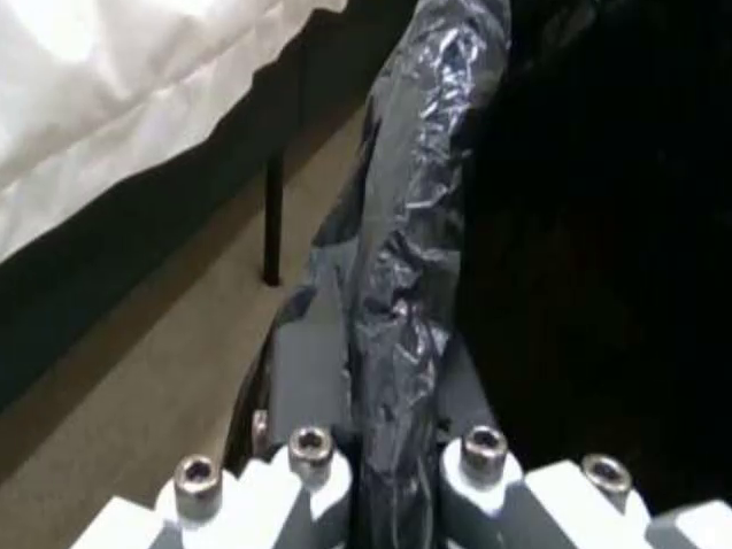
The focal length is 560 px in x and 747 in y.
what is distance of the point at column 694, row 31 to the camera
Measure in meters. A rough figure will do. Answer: Roughly 0.19 m.
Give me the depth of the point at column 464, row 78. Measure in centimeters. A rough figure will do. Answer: Roughly 12 cm.
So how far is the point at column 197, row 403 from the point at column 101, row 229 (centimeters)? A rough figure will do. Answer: Roughly 30 cm.
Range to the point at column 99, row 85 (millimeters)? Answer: Roughly 315 mm.
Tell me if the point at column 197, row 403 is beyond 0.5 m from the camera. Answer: Yep.
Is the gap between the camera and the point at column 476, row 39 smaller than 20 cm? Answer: Yep.
